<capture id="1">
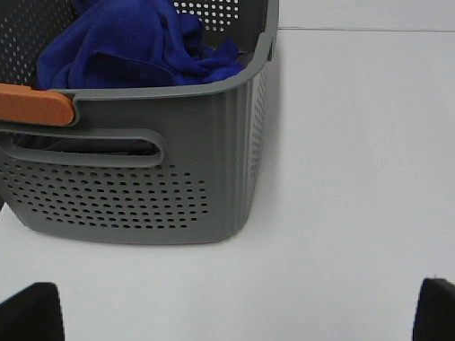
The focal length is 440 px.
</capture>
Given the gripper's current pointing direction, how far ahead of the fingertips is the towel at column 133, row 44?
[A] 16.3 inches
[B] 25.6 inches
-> A
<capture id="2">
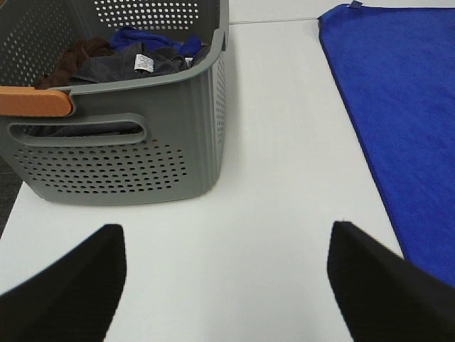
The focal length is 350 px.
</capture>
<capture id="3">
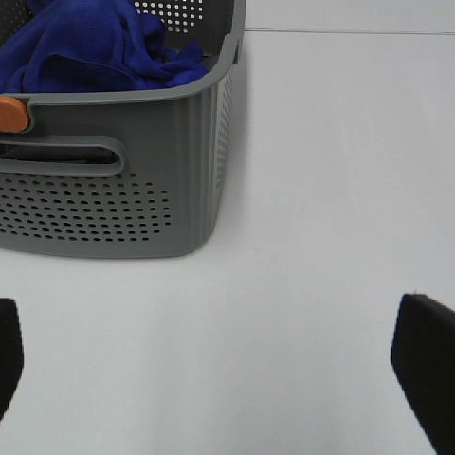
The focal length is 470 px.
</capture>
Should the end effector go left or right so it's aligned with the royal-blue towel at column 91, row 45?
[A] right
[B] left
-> B
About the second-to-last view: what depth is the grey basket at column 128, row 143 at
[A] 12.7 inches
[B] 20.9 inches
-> A
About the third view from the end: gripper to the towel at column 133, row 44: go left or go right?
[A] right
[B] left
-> B
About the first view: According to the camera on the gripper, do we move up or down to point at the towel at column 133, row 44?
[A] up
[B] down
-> A
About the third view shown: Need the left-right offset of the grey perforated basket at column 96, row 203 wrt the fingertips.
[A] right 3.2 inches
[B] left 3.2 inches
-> B
